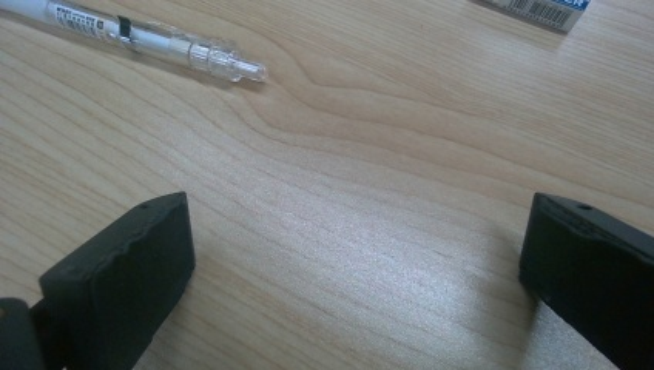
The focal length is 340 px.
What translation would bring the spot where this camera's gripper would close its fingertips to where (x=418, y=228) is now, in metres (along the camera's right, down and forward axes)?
(0.020, 0.007, -0.007)

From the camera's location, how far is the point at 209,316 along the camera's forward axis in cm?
9.4

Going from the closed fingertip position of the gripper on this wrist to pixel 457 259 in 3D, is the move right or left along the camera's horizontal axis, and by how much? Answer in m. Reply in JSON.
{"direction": "right", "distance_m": 0.031}

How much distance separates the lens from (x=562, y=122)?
12.1 centimetres

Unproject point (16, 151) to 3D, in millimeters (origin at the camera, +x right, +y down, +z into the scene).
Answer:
(-108, -11, 115)

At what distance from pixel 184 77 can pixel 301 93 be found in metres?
0.047

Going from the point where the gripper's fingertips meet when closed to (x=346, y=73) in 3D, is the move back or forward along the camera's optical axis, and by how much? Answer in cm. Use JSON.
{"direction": "forward", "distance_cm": 1.9}

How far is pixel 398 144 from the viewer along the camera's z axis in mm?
117

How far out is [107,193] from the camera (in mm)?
109

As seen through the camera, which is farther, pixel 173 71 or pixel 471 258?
pixel 173 71

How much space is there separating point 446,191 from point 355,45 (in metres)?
0.071

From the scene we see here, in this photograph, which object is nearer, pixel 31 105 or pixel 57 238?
pixel 57 238

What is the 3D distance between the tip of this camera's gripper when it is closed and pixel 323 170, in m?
0.015

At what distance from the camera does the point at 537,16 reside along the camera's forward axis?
0.141 meters

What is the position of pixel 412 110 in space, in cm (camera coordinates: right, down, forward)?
(3.2, -2.7, 12.4)

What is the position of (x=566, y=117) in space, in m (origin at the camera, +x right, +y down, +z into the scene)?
(0.088, -0.024, 0.122)

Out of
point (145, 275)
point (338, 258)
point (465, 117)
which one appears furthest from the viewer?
point (465, 117)

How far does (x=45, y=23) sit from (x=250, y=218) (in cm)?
13.1

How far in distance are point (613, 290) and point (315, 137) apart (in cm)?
8.8

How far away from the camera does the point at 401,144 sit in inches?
4.62

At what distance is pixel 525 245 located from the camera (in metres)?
0.083

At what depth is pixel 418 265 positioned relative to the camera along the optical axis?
3.95 inches

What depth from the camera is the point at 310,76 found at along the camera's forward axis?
13.0 cm

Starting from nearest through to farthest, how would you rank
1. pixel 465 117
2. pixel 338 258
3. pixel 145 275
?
pixel 145 275
pixel 338 258
pixel 465 117

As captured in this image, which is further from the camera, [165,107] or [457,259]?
[165,107]

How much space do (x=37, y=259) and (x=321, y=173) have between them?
0.292 feet

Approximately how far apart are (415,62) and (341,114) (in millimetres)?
40
